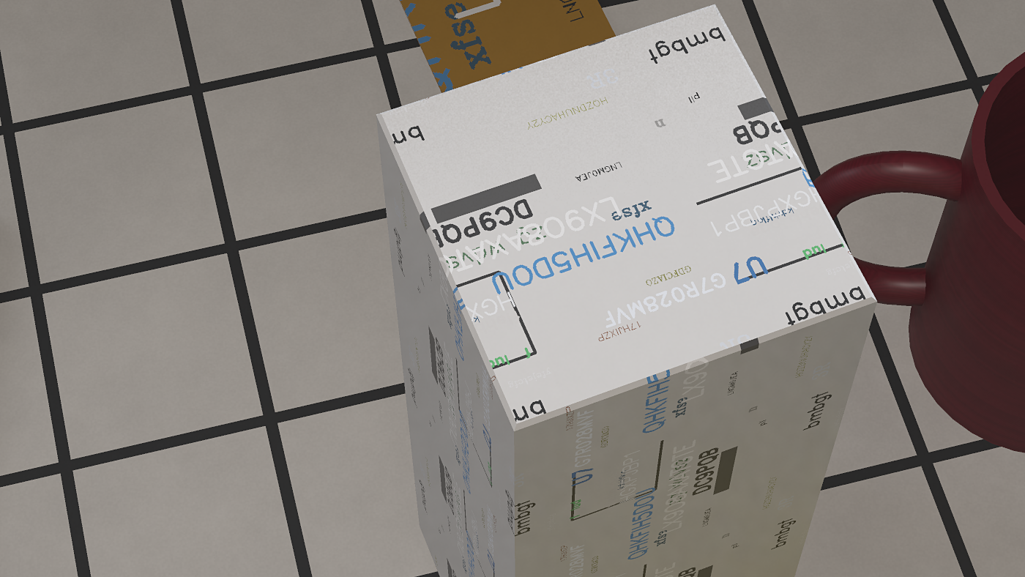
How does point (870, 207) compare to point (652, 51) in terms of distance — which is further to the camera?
point (870, 207)

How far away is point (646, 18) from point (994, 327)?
0.527 ft

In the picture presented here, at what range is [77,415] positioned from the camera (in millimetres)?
564

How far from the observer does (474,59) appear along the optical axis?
618 mm

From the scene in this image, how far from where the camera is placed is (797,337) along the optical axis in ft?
1.20

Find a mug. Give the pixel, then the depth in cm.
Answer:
(962, 262), 51.5 cm

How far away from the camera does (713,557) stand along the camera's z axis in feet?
1.45

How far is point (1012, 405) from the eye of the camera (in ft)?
1.77

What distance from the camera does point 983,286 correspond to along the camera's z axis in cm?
50.9

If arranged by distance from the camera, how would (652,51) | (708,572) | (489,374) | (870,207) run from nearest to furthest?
(489,374) < (652,51) < (708,572) < (870,207)

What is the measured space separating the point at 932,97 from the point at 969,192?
11.9 centimetres

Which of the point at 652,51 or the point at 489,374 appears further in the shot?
the point at 652,51

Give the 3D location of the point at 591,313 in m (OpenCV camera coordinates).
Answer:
(0.013, 0.004, 0.363)

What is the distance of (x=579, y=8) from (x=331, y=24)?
73 millimetres

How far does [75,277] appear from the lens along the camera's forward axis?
0.58 m

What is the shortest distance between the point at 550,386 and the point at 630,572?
0.288 ft

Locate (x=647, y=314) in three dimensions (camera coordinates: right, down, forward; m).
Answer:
(0.023, 0.004, 0.362)

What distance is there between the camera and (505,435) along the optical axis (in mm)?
363
